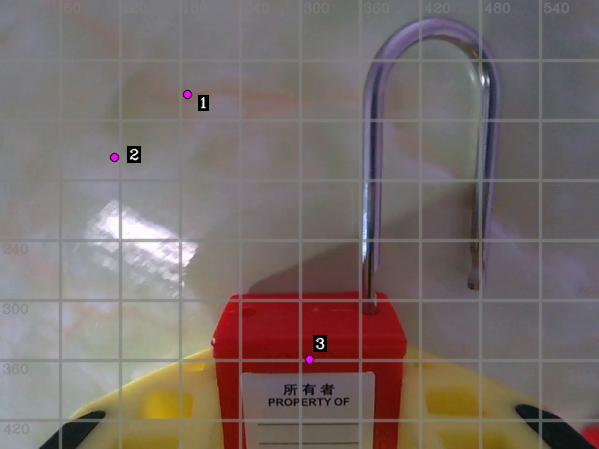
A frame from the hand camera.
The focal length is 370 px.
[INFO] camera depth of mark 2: 8.0 centimeters
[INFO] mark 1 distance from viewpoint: 7.6 centimeters
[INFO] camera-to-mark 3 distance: 7.0 centimeters
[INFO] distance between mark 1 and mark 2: 2.2 centimeters
